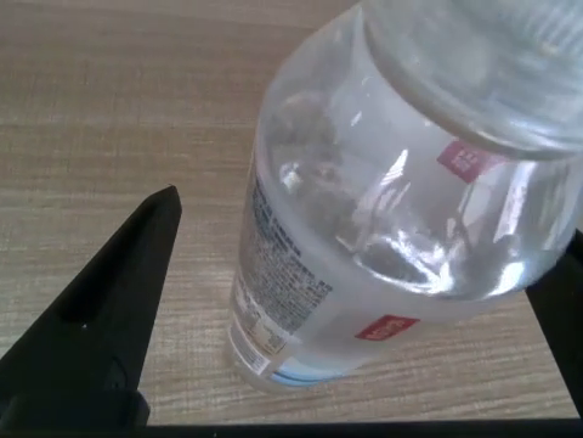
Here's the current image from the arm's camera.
pixel x=27, y=94 depth value:
23.5 cm
distance camera to pixel x=545, y=399:
21.2 cm
distance pixel x=91, y=329 to pixel x=545, y=399:
23.9 cm
distance from pixel x=211, y=397 to pixel x=510, y=409:
15.6 cm
estimated 3D distance, pixel x=27, y=94 to pixel x=12, y=208:
7.7 cm
pixel x=211, y=397 depth:
18.2 cm
camera-to-pixel x=476, y=404 distance:
20.4 cm
pixel x=91, y=329 depth estimate:
7.3 cm
